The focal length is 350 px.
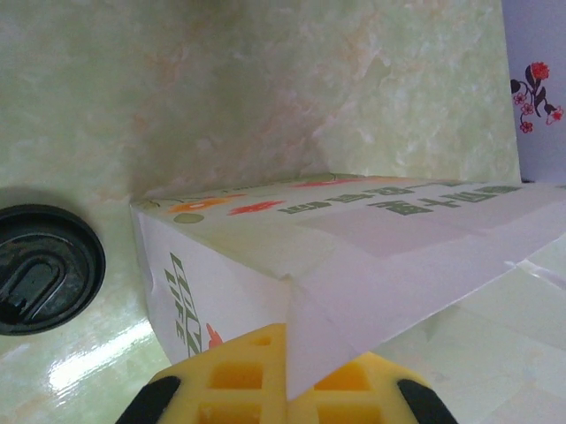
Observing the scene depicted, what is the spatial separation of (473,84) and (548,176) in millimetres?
259

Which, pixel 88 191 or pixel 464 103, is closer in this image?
pixel 88 191

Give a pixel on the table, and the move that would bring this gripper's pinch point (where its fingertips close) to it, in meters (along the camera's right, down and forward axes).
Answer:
(266, 88), offset (-0.017, -0.148, 0.237)

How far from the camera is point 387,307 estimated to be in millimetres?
75

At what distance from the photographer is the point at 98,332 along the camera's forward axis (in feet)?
0.919

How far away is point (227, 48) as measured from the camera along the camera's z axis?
30.8cm

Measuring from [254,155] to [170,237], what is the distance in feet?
0.564

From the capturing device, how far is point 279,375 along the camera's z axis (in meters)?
0.065

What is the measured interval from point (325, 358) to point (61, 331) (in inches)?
10.74

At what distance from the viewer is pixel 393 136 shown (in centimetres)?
42.9

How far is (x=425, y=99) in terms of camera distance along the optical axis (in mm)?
452

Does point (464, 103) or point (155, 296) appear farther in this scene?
point (464, 103)

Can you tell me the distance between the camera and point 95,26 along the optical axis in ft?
0.835

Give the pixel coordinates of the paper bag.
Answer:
(354, 248)

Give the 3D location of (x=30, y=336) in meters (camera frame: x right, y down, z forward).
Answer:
(-0.188, 0.093, 0.256)

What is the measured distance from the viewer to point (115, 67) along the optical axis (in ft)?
0.867

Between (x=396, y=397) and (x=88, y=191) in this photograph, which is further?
(x=88, y=191)

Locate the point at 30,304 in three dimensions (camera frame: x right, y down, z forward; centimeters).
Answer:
(-16.6, 6.1, 22.6)
